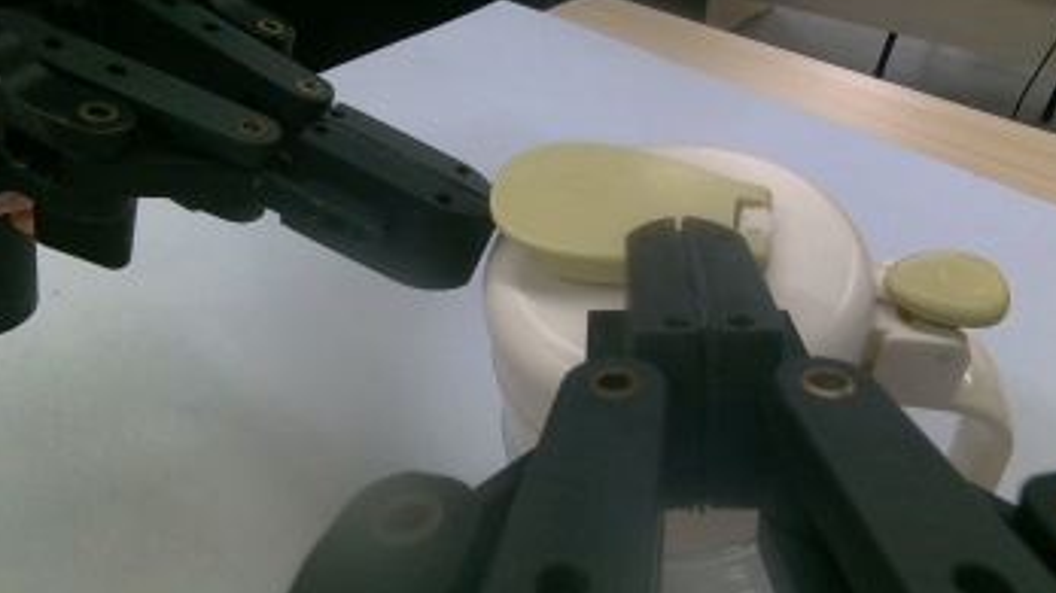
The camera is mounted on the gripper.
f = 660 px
How wide should I open the fingers to get around the small button? Round it.
About 2 centimetres across.
What is the depth value of the small button? Round it.
Its depth is about 12 centimetres.
